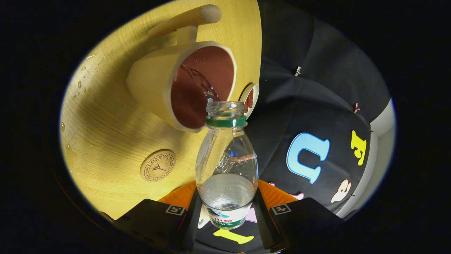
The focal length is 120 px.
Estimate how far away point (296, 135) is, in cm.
60.7
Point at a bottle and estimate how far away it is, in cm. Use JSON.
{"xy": [226, 169], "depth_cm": 8.7}
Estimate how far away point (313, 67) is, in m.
0.574
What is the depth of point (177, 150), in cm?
24.6
